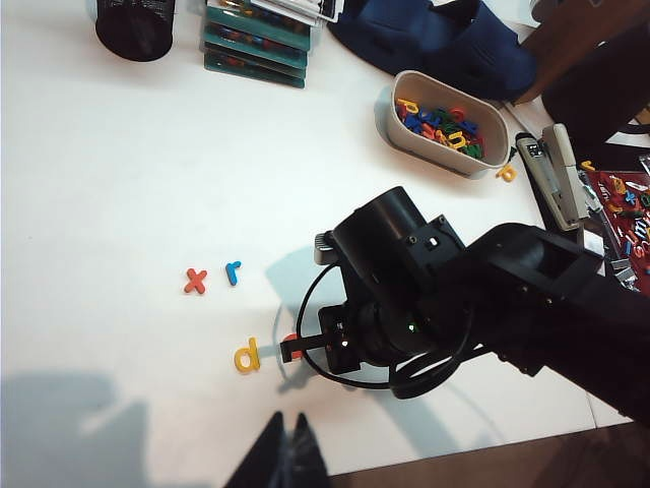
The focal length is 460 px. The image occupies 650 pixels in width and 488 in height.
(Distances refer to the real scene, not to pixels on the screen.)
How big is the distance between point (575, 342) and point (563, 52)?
0.598 m

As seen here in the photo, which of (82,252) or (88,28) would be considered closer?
(82,252)

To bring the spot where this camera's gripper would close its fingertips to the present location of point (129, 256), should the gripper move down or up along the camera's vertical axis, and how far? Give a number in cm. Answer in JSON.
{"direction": "up", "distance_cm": 2.7}

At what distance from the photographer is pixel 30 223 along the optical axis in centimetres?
43.1

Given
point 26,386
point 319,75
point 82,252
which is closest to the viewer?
point 26,386

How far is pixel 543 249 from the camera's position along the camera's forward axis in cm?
26.0

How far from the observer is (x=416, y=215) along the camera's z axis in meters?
0.305

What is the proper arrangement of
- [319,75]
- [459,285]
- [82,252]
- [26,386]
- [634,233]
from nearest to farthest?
1. [459,285]
2. [26,386]
3. [82,252]
4. [319,75]
5. [634,233]

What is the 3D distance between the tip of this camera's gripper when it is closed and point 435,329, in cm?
20.3

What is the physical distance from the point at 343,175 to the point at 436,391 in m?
0.283

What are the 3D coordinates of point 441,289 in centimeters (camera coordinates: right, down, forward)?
(6.4, 2.6, 27.5)

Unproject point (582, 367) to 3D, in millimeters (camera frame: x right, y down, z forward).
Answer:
(123, 60, 229)

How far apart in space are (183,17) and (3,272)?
375 mm

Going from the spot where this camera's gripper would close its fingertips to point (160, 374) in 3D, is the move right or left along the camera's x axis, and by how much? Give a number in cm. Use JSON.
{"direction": "left", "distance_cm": 14.9}

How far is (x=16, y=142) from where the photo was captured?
45.4 cm

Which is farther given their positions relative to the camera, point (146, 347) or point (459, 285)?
point (146, 347)

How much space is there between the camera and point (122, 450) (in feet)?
1.280

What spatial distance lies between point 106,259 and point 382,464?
338mm

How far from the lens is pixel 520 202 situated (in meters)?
0.692

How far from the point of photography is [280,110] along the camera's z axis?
0.590 m

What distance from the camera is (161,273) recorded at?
1.500 ft

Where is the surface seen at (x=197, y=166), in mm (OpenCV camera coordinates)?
(-152, -88, 517)

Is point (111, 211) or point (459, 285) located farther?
point (111, 211)

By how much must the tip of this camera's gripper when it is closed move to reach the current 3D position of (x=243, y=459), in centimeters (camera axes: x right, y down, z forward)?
(-7.2, 15.4, 32.1)

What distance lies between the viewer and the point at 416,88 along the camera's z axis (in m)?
0.656

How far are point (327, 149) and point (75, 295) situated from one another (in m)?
0.331

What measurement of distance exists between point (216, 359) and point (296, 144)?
0.279 m
